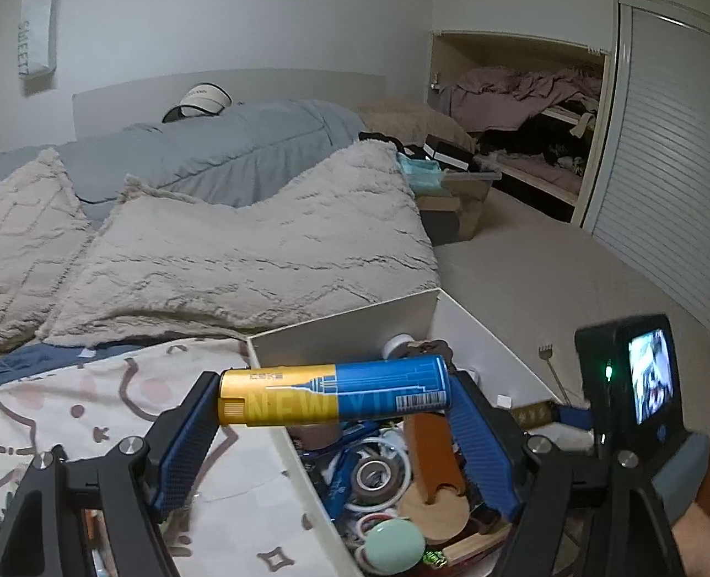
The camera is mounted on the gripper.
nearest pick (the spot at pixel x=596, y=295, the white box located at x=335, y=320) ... white box located at x=335, y=320
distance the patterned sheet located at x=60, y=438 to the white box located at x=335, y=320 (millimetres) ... 408
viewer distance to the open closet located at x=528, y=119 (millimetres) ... 965
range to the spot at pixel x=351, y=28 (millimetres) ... 1016
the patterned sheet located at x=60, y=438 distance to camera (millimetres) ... 282
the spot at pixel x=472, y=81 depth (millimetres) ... 1125
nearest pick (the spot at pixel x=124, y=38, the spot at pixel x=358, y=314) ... spot at pixel x=358, y=314
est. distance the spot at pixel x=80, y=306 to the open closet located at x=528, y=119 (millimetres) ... 1344
